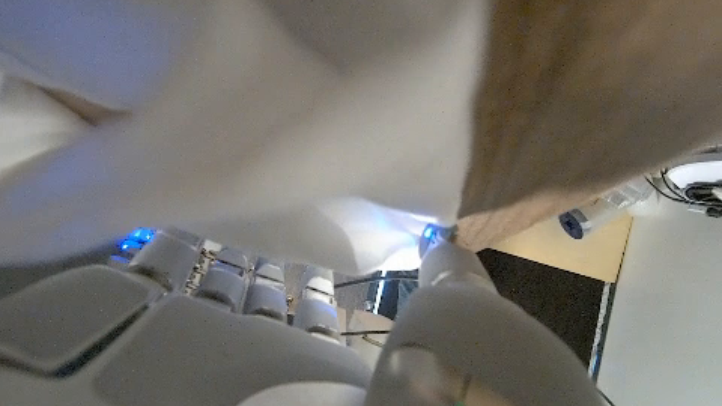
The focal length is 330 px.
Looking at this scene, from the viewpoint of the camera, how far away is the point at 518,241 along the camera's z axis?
1.445 metres

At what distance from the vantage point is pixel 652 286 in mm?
1159

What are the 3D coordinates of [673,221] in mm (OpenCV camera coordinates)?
(959, 61, 1128)

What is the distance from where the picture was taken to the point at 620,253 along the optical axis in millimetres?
1306

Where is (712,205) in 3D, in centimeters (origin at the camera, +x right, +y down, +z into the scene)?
(58.9, 0.8, 62.4)

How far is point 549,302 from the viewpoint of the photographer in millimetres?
1468

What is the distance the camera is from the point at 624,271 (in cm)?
128.3

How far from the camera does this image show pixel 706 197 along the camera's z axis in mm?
627

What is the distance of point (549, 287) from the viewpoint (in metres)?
1.465

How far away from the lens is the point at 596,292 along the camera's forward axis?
1.370 m

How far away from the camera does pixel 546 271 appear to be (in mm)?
1463
